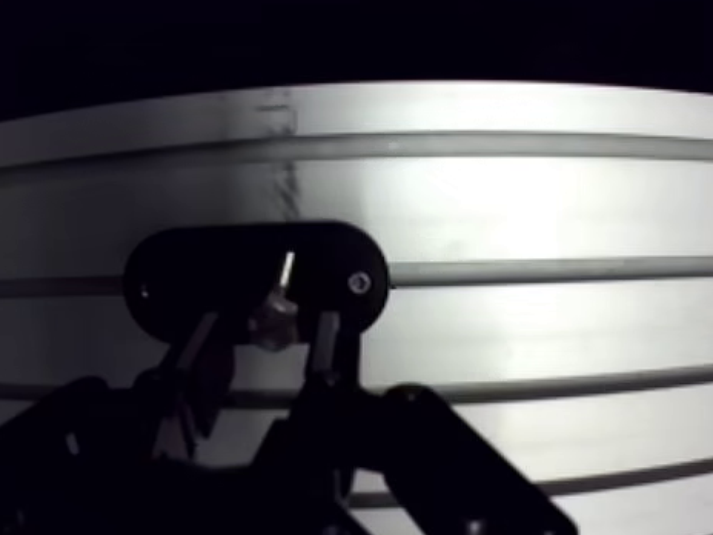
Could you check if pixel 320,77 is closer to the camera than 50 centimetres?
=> yes
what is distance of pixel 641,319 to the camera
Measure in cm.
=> approximately 22.6 centimetres
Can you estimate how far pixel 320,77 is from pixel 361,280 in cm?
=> approximately 7.8 centimetres
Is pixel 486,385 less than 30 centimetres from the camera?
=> yes
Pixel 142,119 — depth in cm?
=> approximately 21.8 centimetres
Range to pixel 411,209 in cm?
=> approximately 22.1 centimetres
